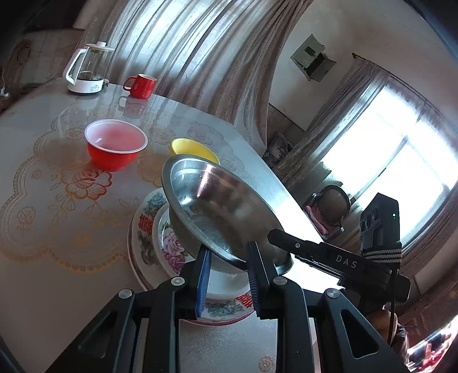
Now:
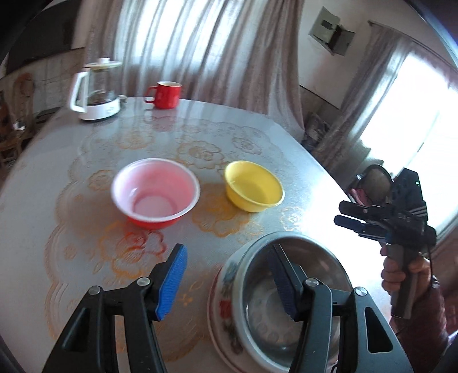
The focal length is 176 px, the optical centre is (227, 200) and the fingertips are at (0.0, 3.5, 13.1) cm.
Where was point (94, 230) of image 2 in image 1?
[60, 163]
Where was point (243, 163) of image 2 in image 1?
[188, 141]
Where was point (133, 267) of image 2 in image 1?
[82, 191]
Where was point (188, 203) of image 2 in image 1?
[137, 148]
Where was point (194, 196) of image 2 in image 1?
[142, 145]
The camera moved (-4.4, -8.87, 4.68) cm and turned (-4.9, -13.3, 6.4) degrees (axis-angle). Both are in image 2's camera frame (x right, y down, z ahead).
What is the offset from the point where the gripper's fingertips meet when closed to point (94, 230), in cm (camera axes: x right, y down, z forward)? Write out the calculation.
Same point in image 1: (60, 163)
Lens distortion: too large to triangulate
Depth: about 18.2 cm
Right of the camera: about -17.7 cm
Down from the camera: about 4.0 cm
Offset = (right, down, depth) - fingertips = (-17.7, 4.0, 18.2) - (0.0, 3.5, 13.1) = (-17.7, 0.5, 5.1) cm
Between the fingers? no
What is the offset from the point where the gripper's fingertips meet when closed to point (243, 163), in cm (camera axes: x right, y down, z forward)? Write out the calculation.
Same point in image 1: (188, 141)
Lens distortion: too large to triangulate
Depth: about 32.2 cm
Right of the camera = (x - centre x) * depth / focal length = (243 - 227) * 32.2 / 176 = 2.9 cm
Down from the camera = (y - centre y) * depth / focal length = (163 - 200) * 32.2 / 176 = -6.8 cm
Offset = (right, down, depth) - fingertips = (2.9, -6.8, 32.2) - (0.0, 3.5, 13.1) = (2.9, -10.3, 19.1) cm
Between the fingers? no
